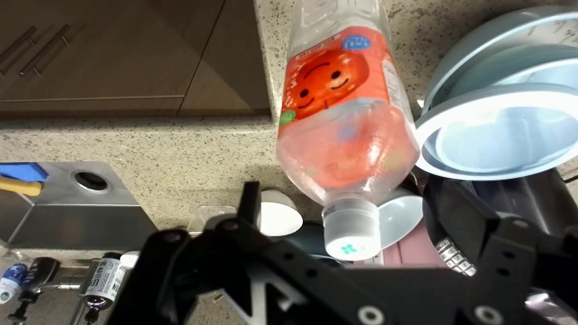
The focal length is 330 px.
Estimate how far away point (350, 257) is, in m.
0.186
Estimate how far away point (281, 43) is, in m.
0.426
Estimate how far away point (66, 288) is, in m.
0.987
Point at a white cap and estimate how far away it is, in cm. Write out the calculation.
Pixel: (352, 230)
Edge pixels: (323, 231), (379, 228)
Span in the image = √((379 − 323)² + (231 − 228)²) = 56 px
Real span ≈ 3.0 cm
Depth = focal length × real span / span in the image = 330 × 3.0 / 56 = 17.7 cm
